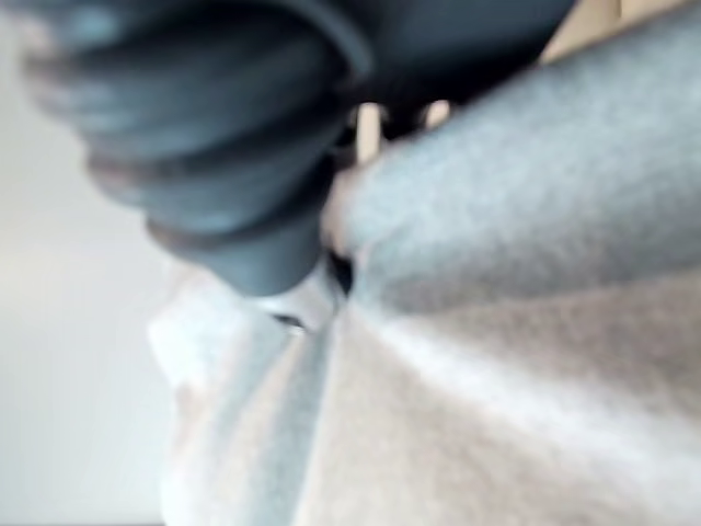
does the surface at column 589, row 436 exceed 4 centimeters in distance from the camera yes
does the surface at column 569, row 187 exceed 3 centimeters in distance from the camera yes
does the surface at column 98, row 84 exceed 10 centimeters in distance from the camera no
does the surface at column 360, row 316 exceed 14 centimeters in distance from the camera no
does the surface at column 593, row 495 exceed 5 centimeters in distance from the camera yes
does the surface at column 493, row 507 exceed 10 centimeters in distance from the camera no
